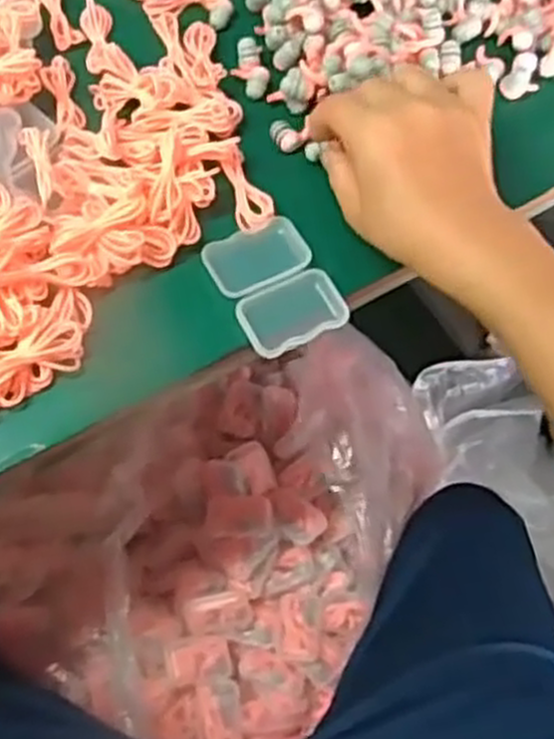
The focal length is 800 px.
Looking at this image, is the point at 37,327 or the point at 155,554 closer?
the point at 37,327

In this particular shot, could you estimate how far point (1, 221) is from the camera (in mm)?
402

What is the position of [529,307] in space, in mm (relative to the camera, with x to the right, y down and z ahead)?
(115, -30, 391)

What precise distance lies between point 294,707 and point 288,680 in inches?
0.83

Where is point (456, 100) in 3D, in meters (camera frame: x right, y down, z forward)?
(0.093, -0.145, 0.440)

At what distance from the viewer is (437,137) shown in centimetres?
40.4

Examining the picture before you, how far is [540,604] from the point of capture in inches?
26.10

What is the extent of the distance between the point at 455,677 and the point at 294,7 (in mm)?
441

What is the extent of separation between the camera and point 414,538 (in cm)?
71.5

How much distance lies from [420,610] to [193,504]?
20.8cm

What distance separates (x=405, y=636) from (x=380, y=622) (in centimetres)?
2.2

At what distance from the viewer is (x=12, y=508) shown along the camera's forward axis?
70.6cm

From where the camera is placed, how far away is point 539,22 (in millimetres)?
528

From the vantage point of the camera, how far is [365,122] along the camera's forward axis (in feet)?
1.341

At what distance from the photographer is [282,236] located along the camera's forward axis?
17.94 inches

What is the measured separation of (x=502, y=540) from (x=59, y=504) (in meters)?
0.386

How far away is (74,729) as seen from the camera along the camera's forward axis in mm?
556

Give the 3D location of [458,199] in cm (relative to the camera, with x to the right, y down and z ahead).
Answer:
(8.6, -8.4, 40.5)

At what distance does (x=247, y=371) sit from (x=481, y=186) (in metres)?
0.422
